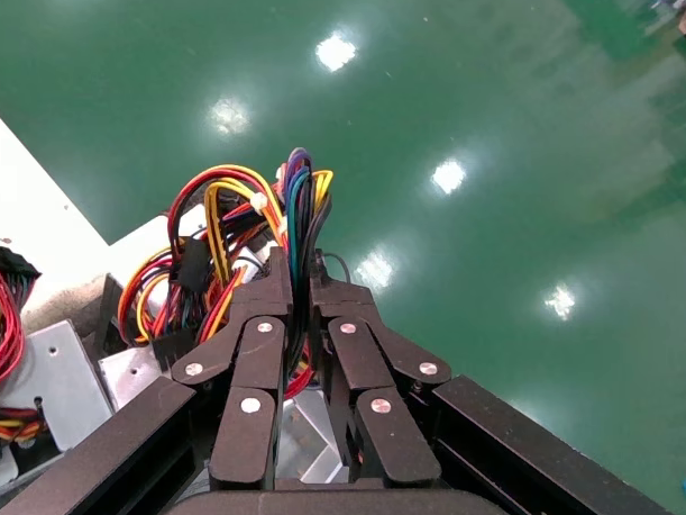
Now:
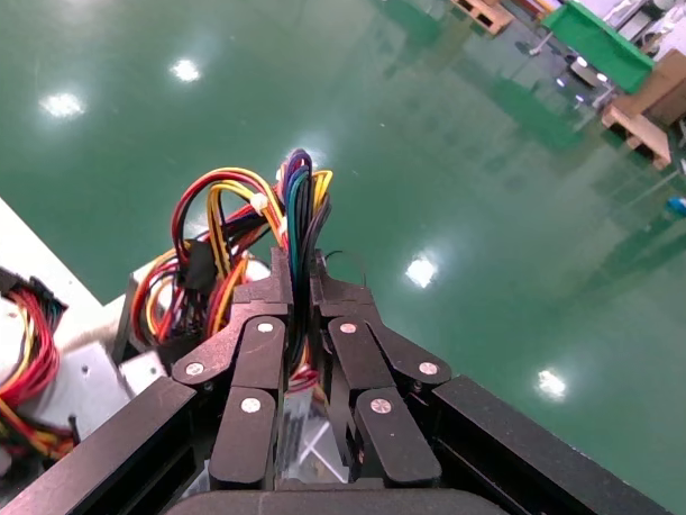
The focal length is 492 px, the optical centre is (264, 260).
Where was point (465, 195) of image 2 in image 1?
[505, 103]
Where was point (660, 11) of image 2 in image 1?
out of view
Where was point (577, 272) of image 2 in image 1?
[609, 196]
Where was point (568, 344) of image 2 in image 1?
[583, 270]
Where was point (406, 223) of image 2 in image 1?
[436, 131]
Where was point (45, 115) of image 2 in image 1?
out of view
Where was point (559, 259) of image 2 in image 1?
[593, 180]
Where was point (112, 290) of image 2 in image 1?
[124, 187]
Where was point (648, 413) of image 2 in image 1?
[647, 343]
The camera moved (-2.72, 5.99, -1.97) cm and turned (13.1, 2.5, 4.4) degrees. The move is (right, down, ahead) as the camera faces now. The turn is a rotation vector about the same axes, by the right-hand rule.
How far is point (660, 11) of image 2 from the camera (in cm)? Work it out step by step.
Match in image 1: out of view, so can't triangulate
Depth ≈ 417.3 cm
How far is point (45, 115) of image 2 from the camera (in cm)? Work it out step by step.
Match in image 1: out of view, so can't triangulate
Depth ≈ 173.0 cm
